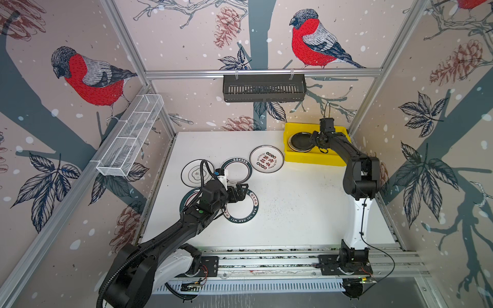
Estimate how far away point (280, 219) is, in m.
0.874
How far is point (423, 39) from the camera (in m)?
0.737
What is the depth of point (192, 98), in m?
1.111
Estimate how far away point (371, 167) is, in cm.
60.4
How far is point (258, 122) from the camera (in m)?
1.249
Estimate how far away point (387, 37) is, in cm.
86.2
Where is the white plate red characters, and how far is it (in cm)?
(265, 159), 110.4 cm
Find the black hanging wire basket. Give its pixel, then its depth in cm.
(265, 87), 109.3 cm
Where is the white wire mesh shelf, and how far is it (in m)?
(117, 157), 0.720 m
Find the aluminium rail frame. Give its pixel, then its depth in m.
(273, 263), 0.758 m
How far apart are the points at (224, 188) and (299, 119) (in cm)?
71.7
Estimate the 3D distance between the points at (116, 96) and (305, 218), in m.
1.003
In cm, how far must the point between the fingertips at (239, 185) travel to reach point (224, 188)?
9.3
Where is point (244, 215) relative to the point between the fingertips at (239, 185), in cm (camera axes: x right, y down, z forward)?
2.2, 14.5, 2.9
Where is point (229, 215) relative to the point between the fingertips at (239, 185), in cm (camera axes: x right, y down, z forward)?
-5.0, 14.3, 2.7
